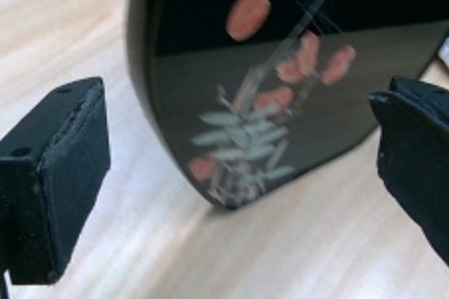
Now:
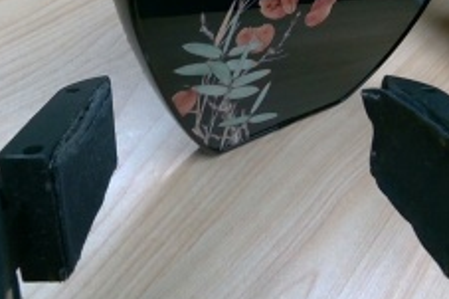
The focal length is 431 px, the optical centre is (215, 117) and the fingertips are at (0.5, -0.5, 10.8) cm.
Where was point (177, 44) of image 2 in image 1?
[193, 113]
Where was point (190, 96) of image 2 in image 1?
[207, 162]
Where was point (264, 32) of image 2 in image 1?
[282, 95]
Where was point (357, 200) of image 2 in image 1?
[377, 254]
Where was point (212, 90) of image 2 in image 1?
[229, 154]
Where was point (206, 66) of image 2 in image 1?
[223, 132]
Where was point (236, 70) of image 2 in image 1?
[253, 133]
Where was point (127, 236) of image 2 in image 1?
out of view
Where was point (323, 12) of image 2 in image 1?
[340, 70]
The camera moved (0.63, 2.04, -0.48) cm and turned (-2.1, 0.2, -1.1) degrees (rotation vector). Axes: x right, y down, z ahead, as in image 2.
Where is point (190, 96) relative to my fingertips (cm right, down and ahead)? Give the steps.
Same point in image 1: (207, 162)
Lens distortion: small
With the camera's turn undone = (207, 162) rotated by (2.1, -0.2, 1.1) degrees = (205, 146)
Shift in y = 146 - 96 = 50 px
Pixels from centre = 146 - 117 = 29 px
Depth = (focal length × move down - pixels from centre × move ahead) / shift = (431 × 2.04 - 29 × (-0.48)) / 50 = (879.24 - (-13.92)) / 50 = 893.16 / 50 = 17.9 cm
Right of the camera = (x - centre x) × depth / focal length = (190 - 215) × 17.9 / 431 = -1.0 cm
Down from the camera = (y - centre y) × depth / focal length = (96 - 117) × 17.9 / 431 = -0.9 cm
From the fingertips = (right, down, depth) - fingertips = (-1.0, -0.9, 17.9) - (0.5, -0.5, 10.8) = (-1.5, -0.4, 7.1) cm
Between the fingers? no
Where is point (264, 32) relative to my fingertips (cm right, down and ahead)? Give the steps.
Same point in image 1: (282, 95)
Lens distortion: small
With the camera's turn undone = (282, 95) rotated by (2.1, -0.2, 1.1) degrees = (281, 80)
Shift in y = 80 - 32 = 48 px
Pixels from centre = 80 - 117 = -37 px
Depth = (focal length × move down - pixels from centre × move ahead) / shift = (431 × 2.04 - (-37) × (-0.48)) / 48 = (879.24 - 17.76) / 48 = 861.48 / 48 = 17.9 cm
Right of the camera = (x - centre x) × depth / focal length = (264 - 215) × 17.9 / 431 = 2.0 cm
Down from the camera = (y - centre y) × depth / focal length = (32 - 117) × 17.9 / 431 = -3.5 cm
From the fingertips = (right, down, depth) - fingertips = (2.0, -3.5, 17.9) - (0.5, -0.5, 10.8) = (1.5, -3.0, 7.1) cm
Between the fingers? no
